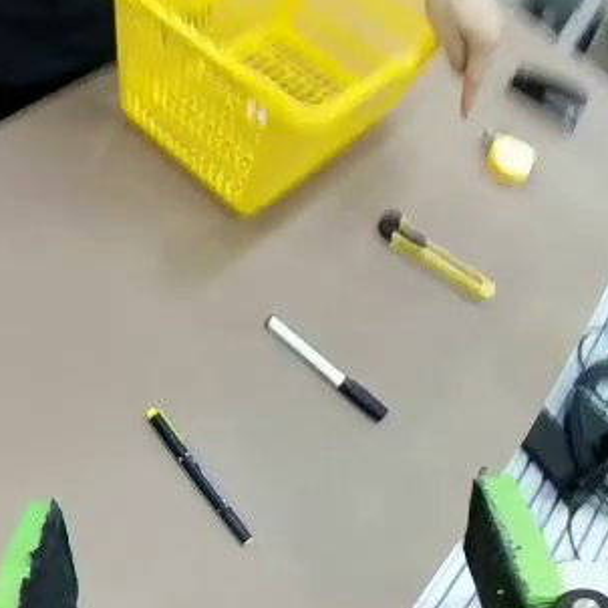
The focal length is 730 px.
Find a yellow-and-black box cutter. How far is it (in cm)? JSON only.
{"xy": [435, 254], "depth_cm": 74.5}
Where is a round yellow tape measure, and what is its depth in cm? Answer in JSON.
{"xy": [510, 156], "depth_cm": 84.9}
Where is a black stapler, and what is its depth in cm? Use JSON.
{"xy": [552, 93], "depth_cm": 94.5}
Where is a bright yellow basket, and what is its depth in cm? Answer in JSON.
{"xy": [262, 41], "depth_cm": 87.4}
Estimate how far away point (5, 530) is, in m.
0.510
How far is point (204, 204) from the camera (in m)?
0.718
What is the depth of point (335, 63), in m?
0.871
